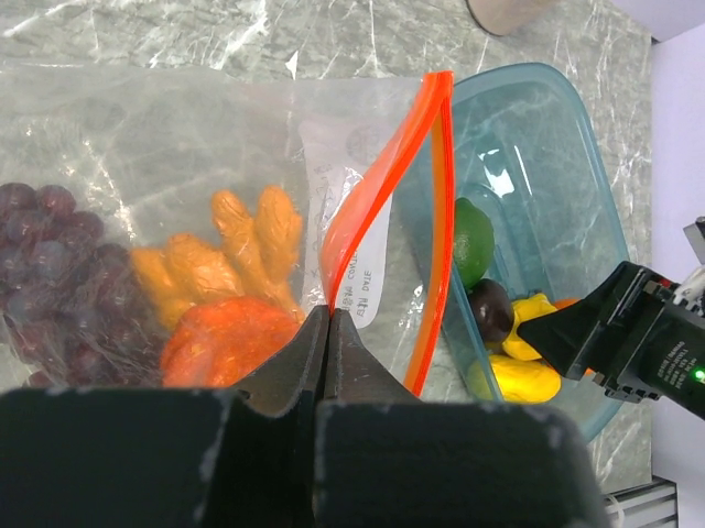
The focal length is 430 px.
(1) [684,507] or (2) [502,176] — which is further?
(1) [684,507]

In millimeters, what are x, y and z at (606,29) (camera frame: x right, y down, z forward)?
(375, -350, 626)

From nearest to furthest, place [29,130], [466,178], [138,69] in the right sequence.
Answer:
[29,130] → [138,69] → [466,178]

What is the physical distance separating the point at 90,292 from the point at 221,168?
131 millimetres

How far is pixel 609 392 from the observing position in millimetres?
320

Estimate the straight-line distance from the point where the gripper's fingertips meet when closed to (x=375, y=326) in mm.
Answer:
249

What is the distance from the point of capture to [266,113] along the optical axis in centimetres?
35.5

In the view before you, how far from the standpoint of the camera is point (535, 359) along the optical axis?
17.28 inches

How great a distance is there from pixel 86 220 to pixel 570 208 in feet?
1.76

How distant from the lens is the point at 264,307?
257mm

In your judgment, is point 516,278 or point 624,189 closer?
point 516,278

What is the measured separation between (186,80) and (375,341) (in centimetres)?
26.5

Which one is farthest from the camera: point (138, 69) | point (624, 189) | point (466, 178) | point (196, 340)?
point (624, 189)

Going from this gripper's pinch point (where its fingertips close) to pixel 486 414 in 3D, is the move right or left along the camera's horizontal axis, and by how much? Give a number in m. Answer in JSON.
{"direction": "right", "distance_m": 0.016}

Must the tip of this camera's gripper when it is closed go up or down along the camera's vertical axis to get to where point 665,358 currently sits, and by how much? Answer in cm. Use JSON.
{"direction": "down", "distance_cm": 4.6}

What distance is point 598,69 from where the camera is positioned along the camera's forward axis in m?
0.61

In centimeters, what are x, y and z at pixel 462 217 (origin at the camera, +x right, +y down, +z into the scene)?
(9.8, -4.4, 37.9)

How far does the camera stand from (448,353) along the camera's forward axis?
43.9 cm

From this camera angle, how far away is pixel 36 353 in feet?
0.83

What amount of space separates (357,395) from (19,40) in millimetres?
337

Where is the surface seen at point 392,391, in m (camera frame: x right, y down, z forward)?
(0.008, 0.023, 0.080)

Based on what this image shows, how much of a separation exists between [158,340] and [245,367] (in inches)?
3.58

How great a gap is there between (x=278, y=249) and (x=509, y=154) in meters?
0.35

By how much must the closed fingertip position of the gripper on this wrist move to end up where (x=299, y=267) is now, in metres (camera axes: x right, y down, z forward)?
(-0.027, -0.017, 0.123)

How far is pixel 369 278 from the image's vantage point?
25.8cm

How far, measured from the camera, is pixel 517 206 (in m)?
0.50
